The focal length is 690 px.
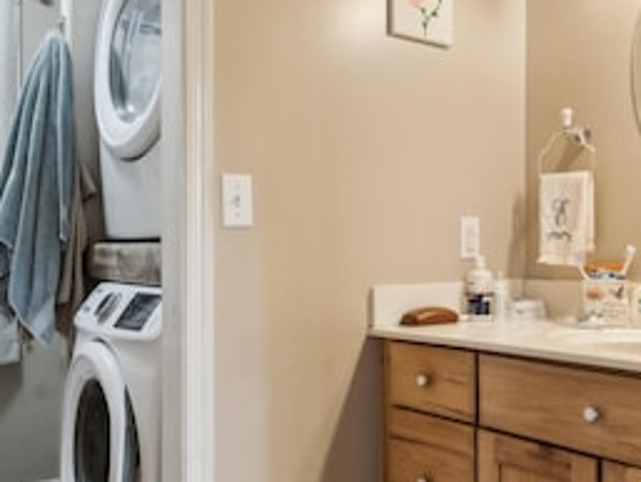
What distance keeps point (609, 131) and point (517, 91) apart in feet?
1.10

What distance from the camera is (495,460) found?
137 cm

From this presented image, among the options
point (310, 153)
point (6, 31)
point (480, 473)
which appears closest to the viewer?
point (480, 473)

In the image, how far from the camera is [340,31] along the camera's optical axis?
1.71 meters

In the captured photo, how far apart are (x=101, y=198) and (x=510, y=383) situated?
1.62 meters

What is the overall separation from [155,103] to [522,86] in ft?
3.45

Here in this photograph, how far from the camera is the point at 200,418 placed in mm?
1492

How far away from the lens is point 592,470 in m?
1.17

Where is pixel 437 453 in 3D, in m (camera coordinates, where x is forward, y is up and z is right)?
(1.51, -0.47, 0.27)

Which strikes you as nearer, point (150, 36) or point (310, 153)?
point (310, 153)

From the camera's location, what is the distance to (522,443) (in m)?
1.30

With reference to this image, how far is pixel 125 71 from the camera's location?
2194 millimetres

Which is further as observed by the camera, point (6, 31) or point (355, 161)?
point (6, 31)

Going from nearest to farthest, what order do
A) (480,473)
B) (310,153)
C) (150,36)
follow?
1. (480,473)
2. (310,153)
3. (150,36)

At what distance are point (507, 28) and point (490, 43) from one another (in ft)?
0.29

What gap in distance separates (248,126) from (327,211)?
27cm

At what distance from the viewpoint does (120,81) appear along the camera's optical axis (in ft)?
7.24

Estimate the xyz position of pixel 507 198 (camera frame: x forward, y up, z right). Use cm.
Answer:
(200, 12, 56)

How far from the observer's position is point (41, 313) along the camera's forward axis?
2263 mm

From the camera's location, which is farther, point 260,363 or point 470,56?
point 470,56

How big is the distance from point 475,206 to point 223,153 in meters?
0.76

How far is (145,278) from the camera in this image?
6.63 feet

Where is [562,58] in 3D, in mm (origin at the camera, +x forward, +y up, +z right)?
(1923, 518, 696)
